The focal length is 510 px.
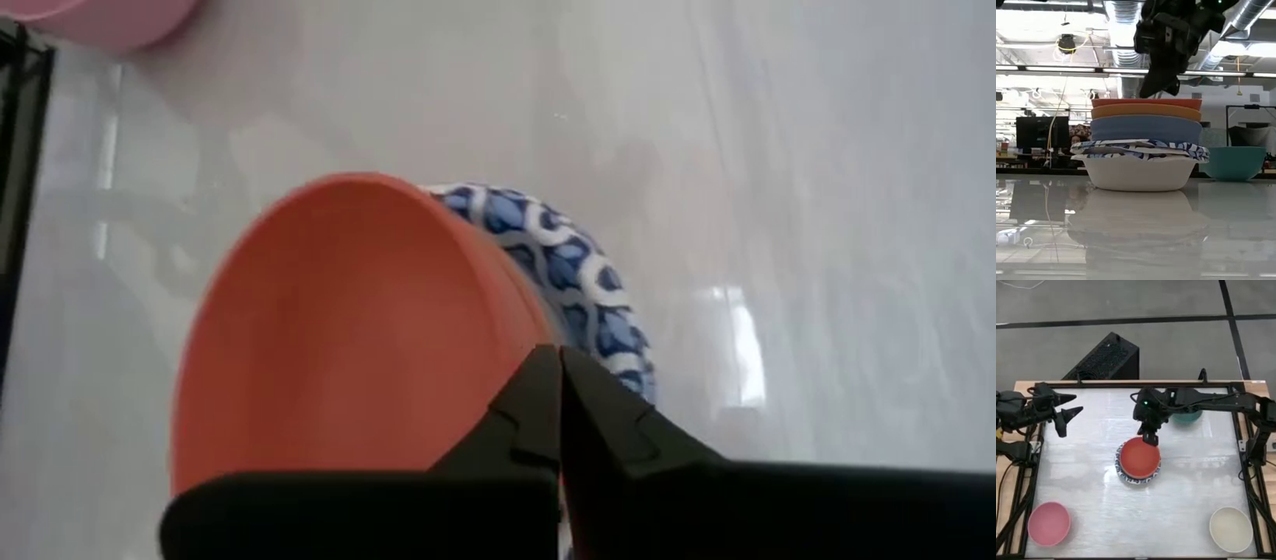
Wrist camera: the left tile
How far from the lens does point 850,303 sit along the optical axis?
0.228 meters

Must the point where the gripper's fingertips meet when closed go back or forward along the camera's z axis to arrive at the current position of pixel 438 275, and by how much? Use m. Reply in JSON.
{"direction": "forward", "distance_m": 0.079}

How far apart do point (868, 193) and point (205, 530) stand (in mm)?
289

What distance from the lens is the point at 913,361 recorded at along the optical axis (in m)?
0.215

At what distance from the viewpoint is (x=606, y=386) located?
82 millimetres

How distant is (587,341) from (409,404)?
77 millimetres

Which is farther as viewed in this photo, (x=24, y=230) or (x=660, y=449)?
(x=24, y=230)

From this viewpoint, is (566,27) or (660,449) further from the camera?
(566,27)

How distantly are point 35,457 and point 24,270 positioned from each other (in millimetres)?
146

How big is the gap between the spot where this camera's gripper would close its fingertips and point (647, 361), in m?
0.104

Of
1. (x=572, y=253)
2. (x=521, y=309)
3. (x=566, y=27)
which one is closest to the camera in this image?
(x=521, y=309)

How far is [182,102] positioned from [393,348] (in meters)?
0.311

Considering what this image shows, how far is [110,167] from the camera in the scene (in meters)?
0.378

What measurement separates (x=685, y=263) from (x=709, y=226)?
0.023m

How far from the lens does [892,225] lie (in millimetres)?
232

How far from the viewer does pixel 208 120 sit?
36.3cm

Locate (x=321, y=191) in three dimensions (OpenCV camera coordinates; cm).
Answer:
(-6.7, -3.4, 18.3)

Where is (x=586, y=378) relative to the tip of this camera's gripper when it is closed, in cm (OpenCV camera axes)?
(0.3, -0.3, -2.4)

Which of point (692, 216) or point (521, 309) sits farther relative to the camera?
point (692, 216)

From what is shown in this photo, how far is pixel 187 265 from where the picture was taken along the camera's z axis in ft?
1.087

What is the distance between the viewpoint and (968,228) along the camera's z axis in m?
0.224

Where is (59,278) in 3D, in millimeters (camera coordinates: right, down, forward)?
(-325, -5, 361)

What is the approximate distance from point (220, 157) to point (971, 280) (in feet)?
1.430

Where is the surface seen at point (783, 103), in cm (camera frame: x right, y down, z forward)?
(14.6, -9.5, 26.0)

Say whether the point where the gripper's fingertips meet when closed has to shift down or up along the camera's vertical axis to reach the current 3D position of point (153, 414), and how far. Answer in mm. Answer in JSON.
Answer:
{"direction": "down", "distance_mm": 62}

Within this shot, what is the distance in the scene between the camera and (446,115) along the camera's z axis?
0.311 meters

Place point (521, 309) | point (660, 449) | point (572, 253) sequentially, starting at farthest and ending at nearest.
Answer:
point (572, 253), point (521, 309), point (660, 449)
